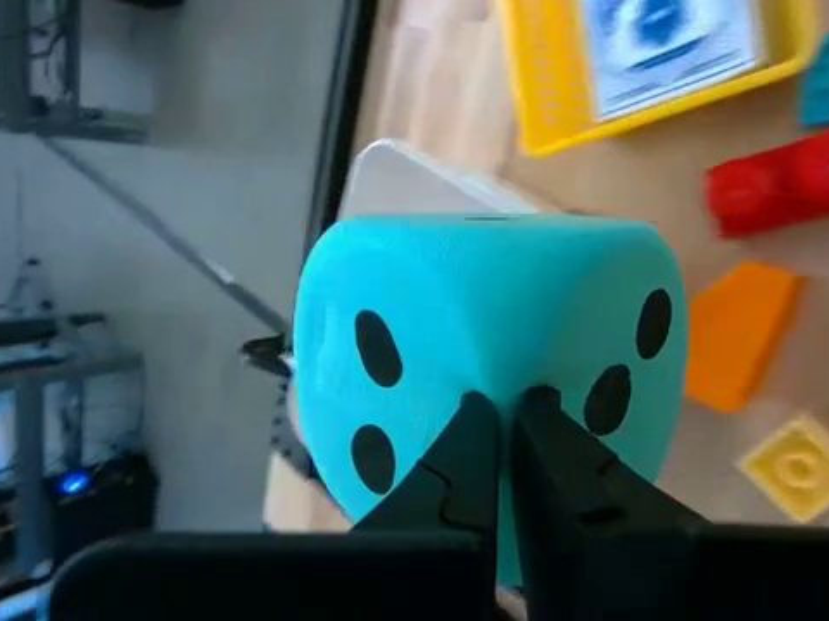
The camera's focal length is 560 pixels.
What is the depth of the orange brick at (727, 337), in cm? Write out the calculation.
Actual span ≈ 6.2 cm
Endpoints: (696, 401), (764, 265)
Span in the image = √((764 - 696)² + (401 - 265)²) = 152 px
Distance from the camera = focal length · actual span / span in the image = 560 · 6.2 / 152 = 22.8 cm
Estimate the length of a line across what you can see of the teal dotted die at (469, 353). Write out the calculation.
Actual span ≈ 10.2 cm
Endpoints: (294, 378), (686, 324)
Span in the image = √((686 - 294)² + (378 - 324)²) = 396 px
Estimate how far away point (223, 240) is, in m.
2.187
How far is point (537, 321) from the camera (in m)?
0.100
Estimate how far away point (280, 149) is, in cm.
187.0
